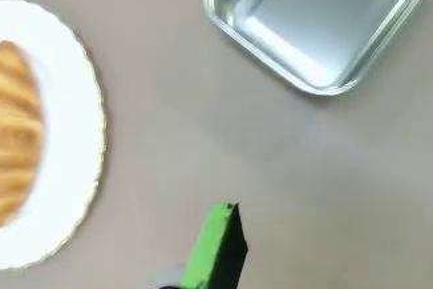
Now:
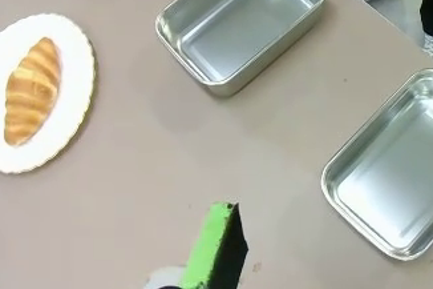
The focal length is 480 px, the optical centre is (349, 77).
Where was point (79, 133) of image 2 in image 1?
[100, 192]
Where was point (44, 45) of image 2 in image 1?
[5, 57]
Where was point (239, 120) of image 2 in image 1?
[355, 130]
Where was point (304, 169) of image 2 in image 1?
out of view
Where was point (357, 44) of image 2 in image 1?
out of view
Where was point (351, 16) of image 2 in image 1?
out of view
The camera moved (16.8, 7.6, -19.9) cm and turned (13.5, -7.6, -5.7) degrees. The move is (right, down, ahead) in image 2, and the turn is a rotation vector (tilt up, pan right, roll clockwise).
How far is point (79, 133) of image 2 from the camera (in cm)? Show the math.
Match in image 1: (100, 192)
Lens distortion: too large to triangulate
Depth ≈ 52.1 cm
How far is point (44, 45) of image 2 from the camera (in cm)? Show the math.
Match in image 1: (5, 57)
Lens distortion: too large to triangulate
Depth ≈ 53.4 cm
